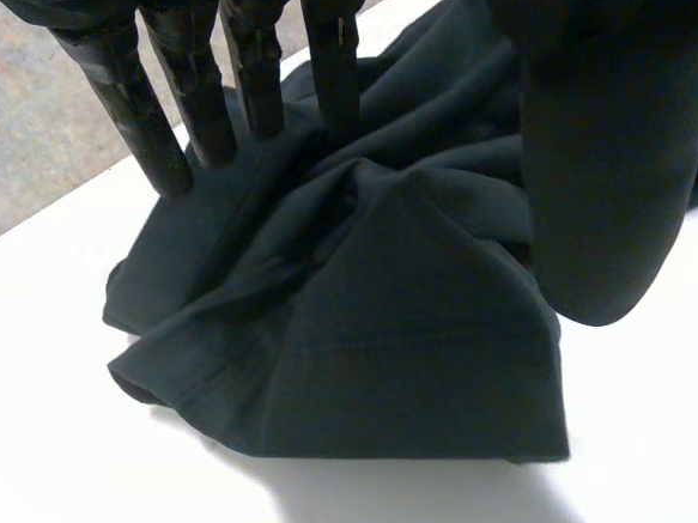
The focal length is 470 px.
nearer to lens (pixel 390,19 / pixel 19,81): pixel 19,81
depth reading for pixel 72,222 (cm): 59
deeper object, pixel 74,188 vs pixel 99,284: pixel 74,188
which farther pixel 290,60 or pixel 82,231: pixel 290,60
